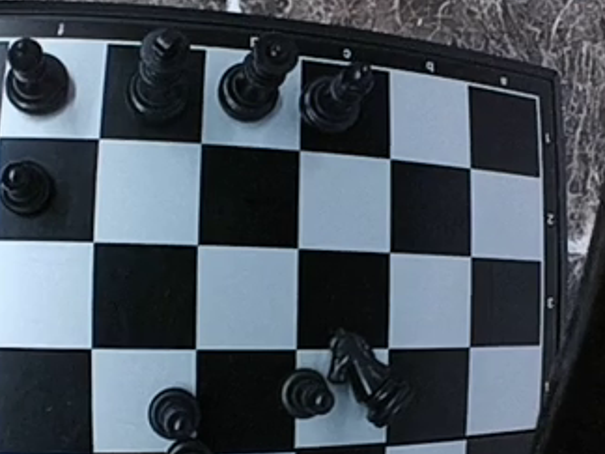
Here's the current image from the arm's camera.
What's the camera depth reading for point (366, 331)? 20.5 centimeters
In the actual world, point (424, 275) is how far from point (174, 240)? 8.4 centimeters
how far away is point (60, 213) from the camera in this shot 18.2 centimeters
